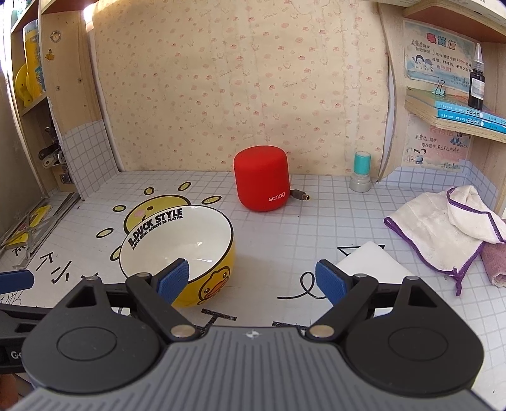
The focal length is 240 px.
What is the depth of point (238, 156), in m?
0.340
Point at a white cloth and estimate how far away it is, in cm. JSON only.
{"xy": [443, 224], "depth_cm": 25.6}
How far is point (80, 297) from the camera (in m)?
0.066
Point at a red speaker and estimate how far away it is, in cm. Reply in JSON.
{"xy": [262, 182], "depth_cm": 32.1}
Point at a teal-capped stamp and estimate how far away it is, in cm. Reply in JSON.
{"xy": [360, 174], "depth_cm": 36.1}
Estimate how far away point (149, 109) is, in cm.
43.2
